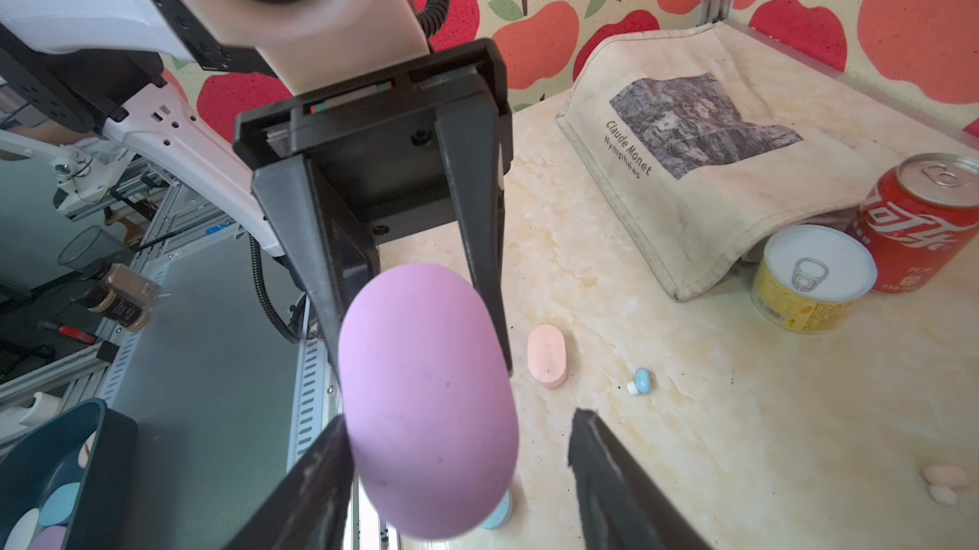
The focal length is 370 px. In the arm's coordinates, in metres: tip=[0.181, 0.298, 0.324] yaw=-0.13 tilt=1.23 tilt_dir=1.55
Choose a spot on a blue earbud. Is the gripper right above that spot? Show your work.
Blue earbud: pixel (641, 380)
Spot straight below the gripper: (462, 435)
Offset right in the picture ≈ 0.094 m
Offset up in the picture ≈ 0.114 m
Picture right, in the arm's axes = (cos(yaw), sin(yaw)) = (cos(-0.13), sin(-0.13)) = (0.992, -0.130)
Picture up, in the arm's axes = (-sin(yaw), cos(yaw)) = (0.130, 0.992)
Move = offset right * picture right + offset up * picture up = 0.094 * (0.992, -0.130) + 0.114 * (0.130, 0.992) = (0.108, 0.101) m
Target = tip + move = (0.181, 0.298) + (0.108, 0.101) = (0.289, 0.399) m
Length of the move = sqrt(0.108^2 + 0.101^2) = 0.148 m
Lined up (within 0.02 m)? 0.148 >= 0.02, so no
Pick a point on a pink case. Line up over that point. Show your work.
Pink case: pixel (546, 355)
Spot straight below the gripper: (462, 435)
Offset right in the picture ≈ 0.008 m
Offset up in the picture ≈ 0.145 m
Picture right, in the arm's axes = (cos(yaw), sin(yaw)) = (cos(-0.13), sin(-0.13)) = (0.992, -0.130)
Picture up, in the arm's axes = (-sin(yaw), cos(yaw)) = (0.130, 0.992)
Move = offset right * picture right + offset up * picture up = 0.008 * (0.992, -0.130) + 0.145 * (0.130, 0.992) = (0.027, 0.143) m
Target = tip + move = (0.181, 0.298) + (0.027, 0.143) = (0.208, 0.441) m
Length of the move = sqrt(0.027^2 + 0.143^2) = 0.146 m
Lined up before the move (within 0.02 m)? 0.146 >= 0.02, so no
